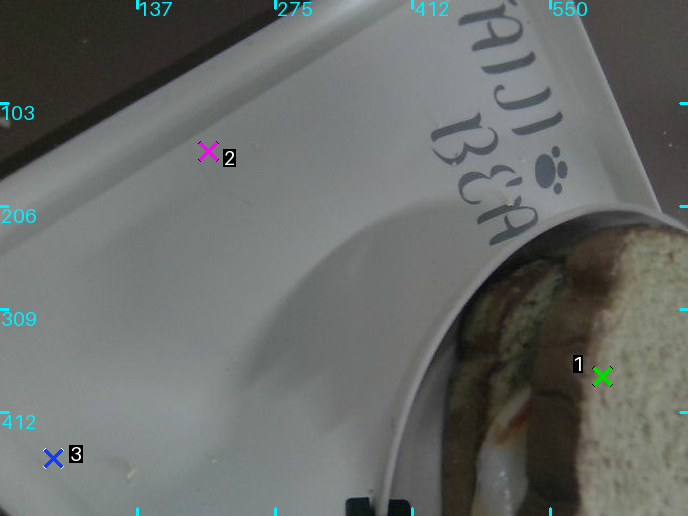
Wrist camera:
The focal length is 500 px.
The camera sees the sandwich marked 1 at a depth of 13.8 centimeters.
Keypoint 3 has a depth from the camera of 14.9 centimeters.
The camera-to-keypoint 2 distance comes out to 16.3 centimeters.
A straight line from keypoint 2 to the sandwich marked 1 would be 13.7 centimeters long.
